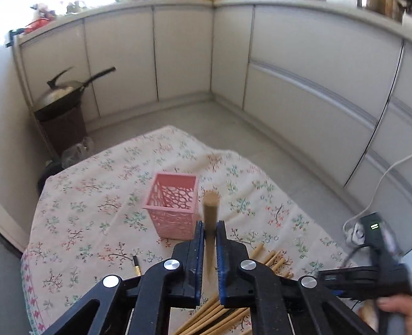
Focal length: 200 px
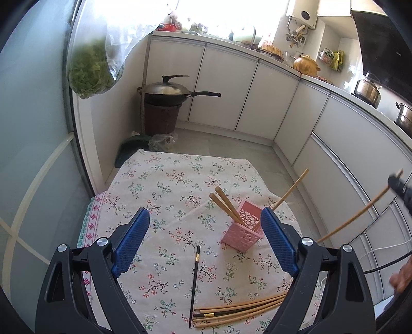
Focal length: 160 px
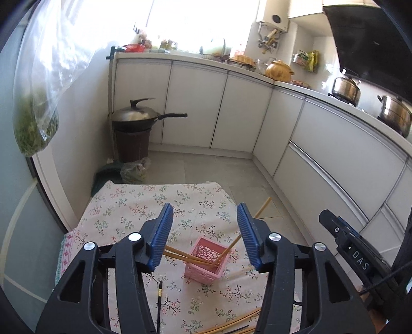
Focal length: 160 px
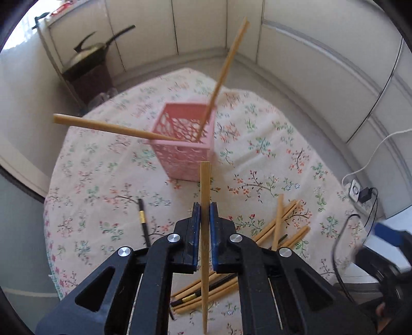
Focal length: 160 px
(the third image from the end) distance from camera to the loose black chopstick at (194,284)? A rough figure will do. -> About 26 centimetres.
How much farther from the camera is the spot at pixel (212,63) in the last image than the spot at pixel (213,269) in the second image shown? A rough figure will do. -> 71 centimetres.
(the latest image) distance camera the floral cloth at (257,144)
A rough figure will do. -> About 28 centimetres.
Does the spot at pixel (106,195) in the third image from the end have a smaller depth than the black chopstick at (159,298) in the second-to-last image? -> No.
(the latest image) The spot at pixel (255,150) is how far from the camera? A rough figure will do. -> About 28 centimetres.
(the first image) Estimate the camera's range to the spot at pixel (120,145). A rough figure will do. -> About 53 centimetres.
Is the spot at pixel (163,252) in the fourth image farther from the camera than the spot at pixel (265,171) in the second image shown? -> No.
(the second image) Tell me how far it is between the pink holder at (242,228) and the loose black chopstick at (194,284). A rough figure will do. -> About 16 centimetres.
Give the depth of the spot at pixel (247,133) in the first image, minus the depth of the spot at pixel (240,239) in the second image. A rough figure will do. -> 78 centimetres.
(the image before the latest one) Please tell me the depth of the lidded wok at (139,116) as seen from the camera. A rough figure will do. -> About 81 centimetres.
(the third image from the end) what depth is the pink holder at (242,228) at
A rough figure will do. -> About 30 centimetres.
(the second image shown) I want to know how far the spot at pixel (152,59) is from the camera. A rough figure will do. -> About 88 centimetres.
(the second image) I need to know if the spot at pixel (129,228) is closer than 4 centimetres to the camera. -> No.
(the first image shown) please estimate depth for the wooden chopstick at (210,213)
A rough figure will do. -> About 11 centimetres.
